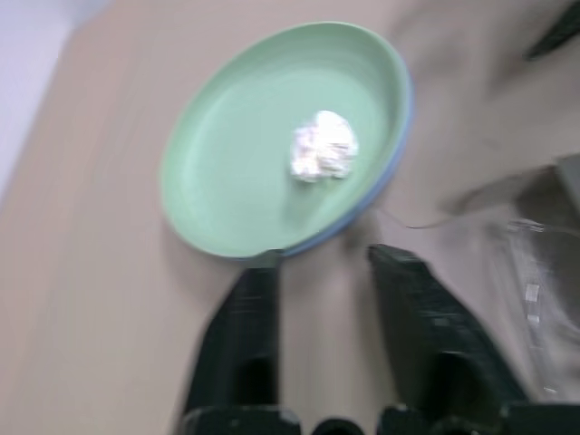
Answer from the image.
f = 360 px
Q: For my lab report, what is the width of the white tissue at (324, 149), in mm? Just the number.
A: 40
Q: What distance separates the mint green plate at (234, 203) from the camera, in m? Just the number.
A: 0.264
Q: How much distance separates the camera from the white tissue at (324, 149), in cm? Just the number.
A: 22.1
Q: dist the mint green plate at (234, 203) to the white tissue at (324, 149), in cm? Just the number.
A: 8.2
